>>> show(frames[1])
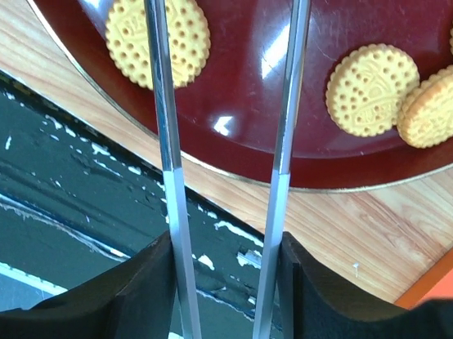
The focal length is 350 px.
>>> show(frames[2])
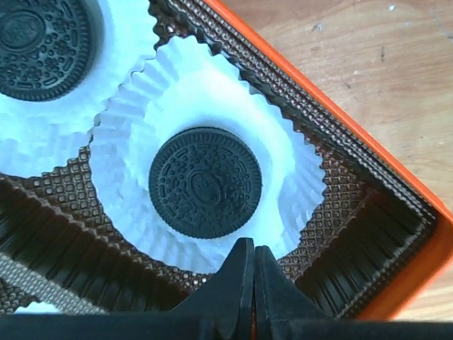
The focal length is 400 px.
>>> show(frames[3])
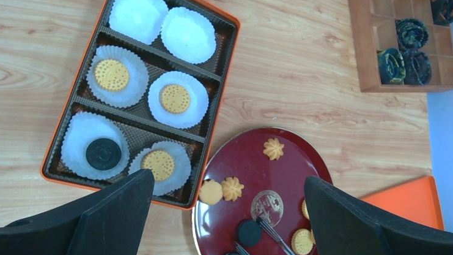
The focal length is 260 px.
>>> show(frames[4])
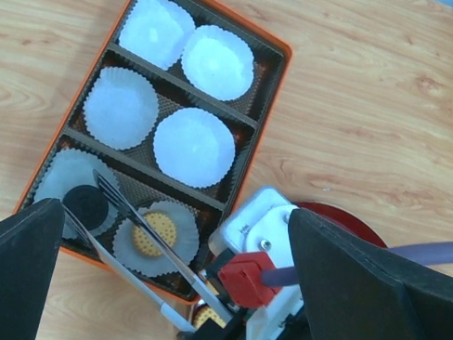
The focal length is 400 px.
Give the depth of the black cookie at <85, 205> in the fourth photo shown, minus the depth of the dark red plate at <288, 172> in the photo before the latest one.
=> -9.6 cm
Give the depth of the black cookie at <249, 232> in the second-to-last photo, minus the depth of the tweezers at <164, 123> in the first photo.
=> 34.6 cm
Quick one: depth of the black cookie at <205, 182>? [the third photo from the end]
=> 16.0 cm
